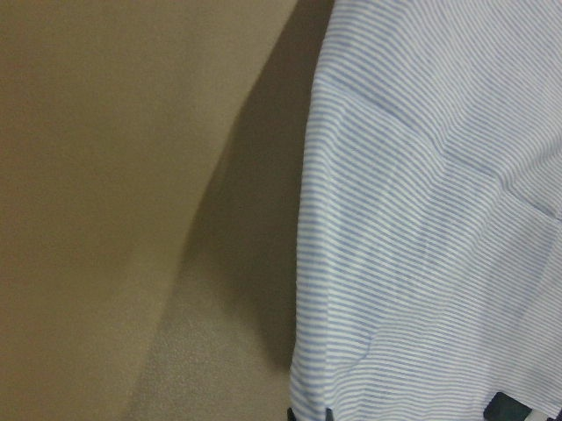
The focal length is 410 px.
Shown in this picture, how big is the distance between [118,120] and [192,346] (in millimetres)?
96

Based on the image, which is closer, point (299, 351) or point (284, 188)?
point (299, 351)

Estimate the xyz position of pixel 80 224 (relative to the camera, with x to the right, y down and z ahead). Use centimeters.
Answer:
(-7.1, 0.4, 14.5)

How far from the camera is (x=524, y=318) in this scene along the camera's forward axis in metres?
0.275

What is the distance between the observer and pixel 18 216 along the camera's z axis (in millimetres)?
135

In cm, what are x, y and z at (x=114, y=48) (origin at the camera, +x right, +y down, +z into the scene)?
(-5.7, -5.6, 13.9)

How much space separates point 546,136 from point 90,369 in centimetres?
26.6

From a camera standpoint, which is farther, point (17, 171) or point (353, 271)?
point (353, 271)

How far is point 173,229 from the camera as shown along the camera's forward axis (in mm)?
160

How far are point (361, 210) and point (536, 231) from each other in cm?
15.0

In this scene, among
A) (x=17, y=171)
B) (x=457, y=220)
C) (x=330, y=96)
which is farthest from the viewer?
(x=457, y=220)

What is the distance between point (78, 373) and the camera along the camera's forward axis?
0.154m

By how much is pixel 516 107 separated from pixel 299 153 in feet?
0.445

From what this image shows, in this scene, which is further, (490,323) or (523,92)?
(490,323)

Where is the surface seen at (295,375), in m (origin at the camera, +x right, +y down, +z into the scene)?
(0.005, 0.060, 0.151)

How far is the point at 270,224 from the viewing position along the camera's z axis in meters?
0.177

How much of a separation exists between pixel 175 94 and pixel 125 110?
1.9 centimetres

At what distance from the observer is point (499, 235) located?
244 mm

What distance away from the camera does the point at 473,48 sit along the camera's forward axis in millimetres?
204

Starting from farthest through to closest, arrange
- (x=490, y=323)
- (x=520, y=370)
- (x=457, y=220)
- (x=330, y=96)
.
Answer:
(x=520, y=370), (x=490, y=323), (x=457, y=220), (x=330, y=96)

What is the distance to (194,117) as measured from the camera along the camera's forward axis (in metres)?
0.155

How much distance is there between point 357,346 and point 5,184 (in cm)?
15.6

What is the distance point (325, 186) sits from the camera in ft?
0.545
